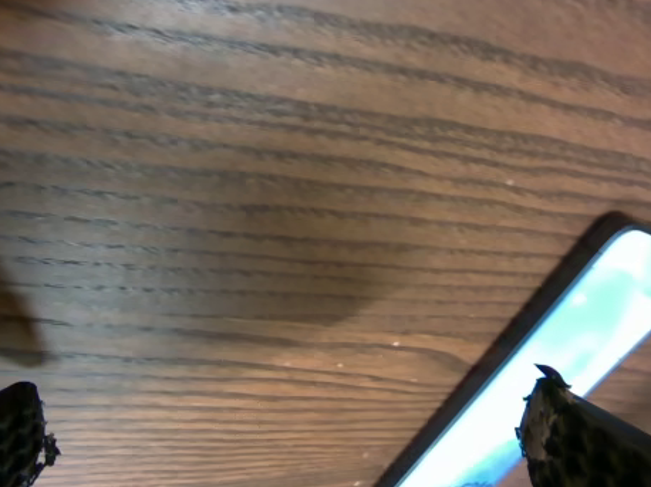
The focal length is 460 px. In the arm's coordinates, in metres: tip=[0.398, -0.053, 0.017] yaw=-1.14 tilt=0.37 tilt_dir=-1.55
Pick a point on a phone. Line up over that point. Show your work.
Phone: pixel (630, 273)
Where the gripper would land: (230, 323)
Error right in the picture ≈ 0.139 m
Error up in the picture ≈ -0.012 m (as if seen from straight overhead; perspective puts the point's pixel above the landing spot)
Picture right, in the arm's axes = (cos(yaw), sin(yaw)) = (cos(-1.14), sin(-1.14)) = (0.418, -0.909)
Picture up, in the arm's axes = (-sin(yaw), cos(yaw)) = (0.909, 0.418)
Move = error right × picture right + error up × picture up = 0.139 × (0.418, -0.909) + (-0.012) × (0.909, 0.418) = (0.047, -0.131) m
New position = tip + move = (0.398, -0.053) + (0.047, -0.131) = (0.445, -0.184) m
Length of the move = √(0.047² + (-0.131)²) = 0.139 m
Lined up to begin with (within 0.02 m)? 0.139 ≥ 0.02, so no
